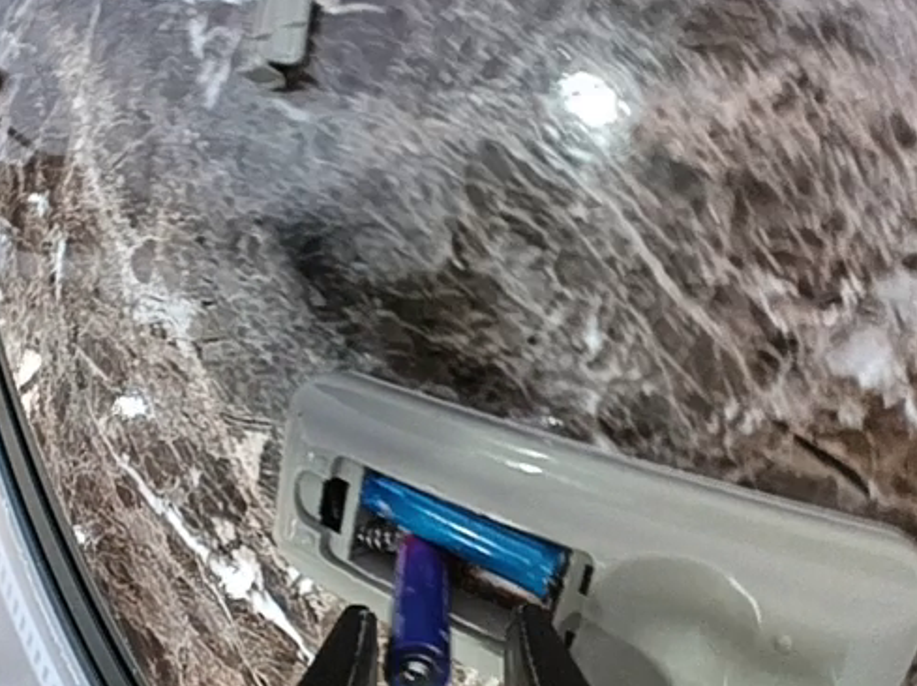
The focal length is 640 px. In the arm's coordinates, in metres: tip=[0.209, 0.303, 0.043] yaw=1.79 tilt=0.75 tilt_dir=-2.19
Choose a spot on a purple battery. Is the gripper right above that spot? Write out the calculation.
Purple battery: pixel (415, 660)
Going straight down, the gripper lands at: (443, 632)
Gap right in the picture: about -0.001 m
Gap up in the picture: about -0.002 m
Picture right, in the arm's axes = (cos(yaw), sin(yaw)) = (cos(1.79), sin(1.79)) = (-0.217, 0.976)
Picture up, in the arm's axes = (-sin(yaw), cos(yaw)) = (-0.976, -0.217)
Move = gap right * picture right + gap up * picture up = -0.001 * (-0.217, 0.976) + (-0.002) * (-0.976, -0.217) = (0.002, -0.001) m
New position = tip + move = (0.209, 0.303) + (0.002, -0.001) = (0.211, 0.302) m
Length of the move = sqrt(0.002^2 + (-0.001)^2) = 0.002 m
Lined up (within 0.02 m)? 0.002 < 0.02, so yes
